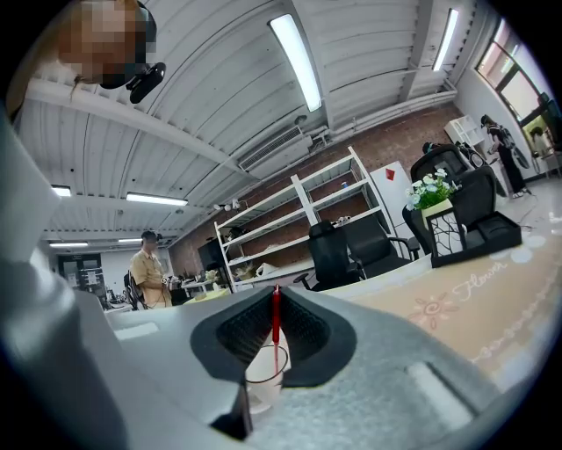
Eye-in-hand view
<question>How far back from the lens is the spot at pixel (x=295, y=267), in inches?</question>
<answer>roughly 87.4in</answer>
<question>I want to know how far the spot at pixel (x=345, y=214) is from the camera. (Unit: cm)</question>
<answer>roughly 230.1cm</answer>
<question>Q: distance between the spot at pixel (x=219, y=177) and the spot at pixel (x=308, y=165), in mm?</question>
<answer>roughly 1993mm</answer>
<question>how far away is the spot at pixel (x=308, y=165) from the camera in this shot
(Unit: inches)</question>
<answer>roughly 103.8in</answer>
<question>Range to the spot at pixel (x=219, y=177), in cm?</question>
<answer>roughly 278.6cm</answer>
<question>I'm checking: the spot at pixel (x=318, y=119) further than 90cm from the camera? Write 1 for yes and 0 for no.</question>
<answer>1</answer>
